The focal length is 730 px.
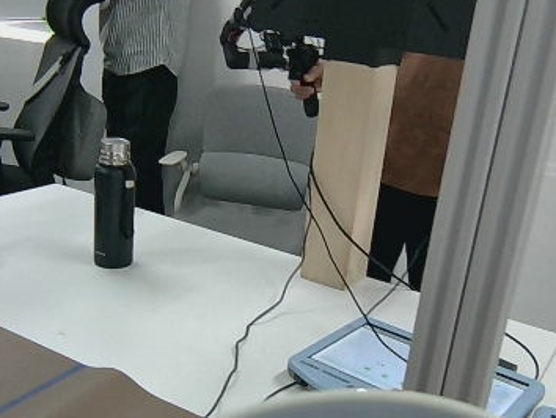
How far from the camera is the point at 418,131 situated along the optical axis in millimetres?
1568

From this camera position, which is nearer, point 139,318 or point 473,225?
point 473,225

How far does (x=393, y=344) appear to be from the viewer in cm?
106.2

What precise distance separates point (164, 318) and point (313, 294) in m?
0.28

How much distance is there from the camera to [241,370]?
1011 millimetres

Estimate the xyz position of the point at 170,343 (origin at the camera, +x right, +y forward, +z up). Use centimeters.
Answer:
(-16.0, 106.8, -20.0)

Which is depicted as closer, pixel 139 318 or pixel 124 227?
pixel 139 318

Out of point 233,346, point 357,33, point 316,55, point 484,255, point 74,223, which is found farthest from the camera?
point 74,223

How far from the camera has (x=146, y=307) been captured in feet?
3.86

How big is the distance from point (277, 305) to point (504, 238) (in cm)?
76.3

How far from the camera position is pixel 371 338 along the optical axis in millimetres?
1078

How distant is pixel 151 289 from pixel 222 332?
0.626ft

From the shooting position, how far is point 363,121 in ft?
4.04

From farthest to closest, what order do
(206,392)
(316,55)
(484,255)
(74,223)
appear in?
(74,223) → (316,55) → (206,392) → (484,255)

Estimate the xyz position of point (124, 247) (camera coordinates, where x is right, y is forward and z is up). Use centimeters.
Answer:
(-27.5, 130.6, -7.0)

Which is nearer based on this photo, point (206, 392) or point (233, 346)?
point (206, 392)

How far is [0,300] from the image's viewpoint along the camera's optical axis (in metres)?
1.15

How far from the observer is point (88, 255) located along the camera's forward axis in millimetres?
1364

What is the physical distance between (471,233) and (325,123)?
0.78 metres

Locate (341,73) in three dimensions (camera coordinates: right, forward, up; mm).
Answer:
(106, 1231, 225)

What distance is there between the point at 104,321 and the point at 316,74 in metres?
0.55

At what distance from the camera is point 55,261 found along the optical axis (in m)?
1.32

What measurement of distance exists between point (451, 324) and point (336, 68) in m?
0.78
